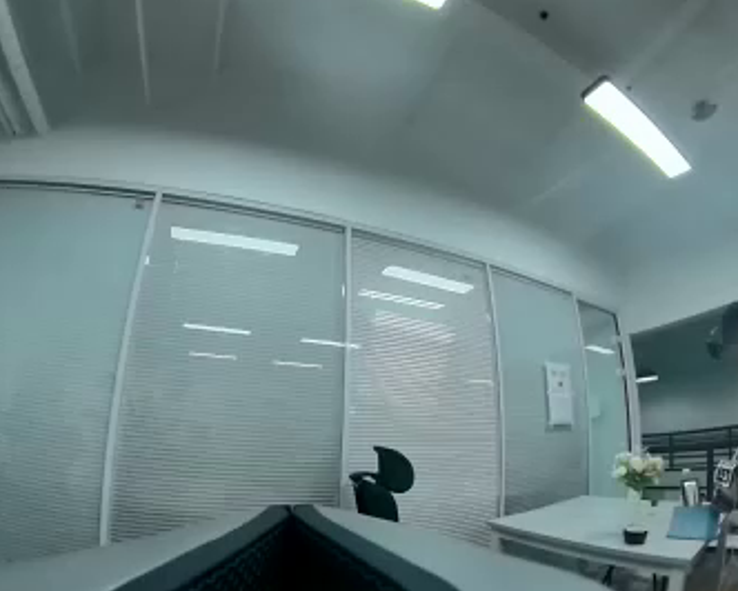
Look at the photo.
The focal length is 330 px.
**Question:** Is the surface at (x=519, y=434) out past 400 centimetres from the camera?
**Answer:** No.

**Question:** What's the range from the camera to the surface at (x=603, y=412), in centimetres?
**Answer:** 260.5 centimetres.

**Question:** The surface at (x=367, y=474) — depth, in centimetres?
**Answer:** 128.0 centimetres.

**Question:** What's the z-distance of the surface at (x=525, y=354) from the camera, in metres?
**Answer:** 2.306 metres.

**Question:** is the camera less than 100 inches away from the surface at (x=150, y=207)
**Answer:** Yes.

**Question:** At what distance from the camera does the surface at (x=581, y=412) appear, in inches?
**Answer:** 95.9 inches.

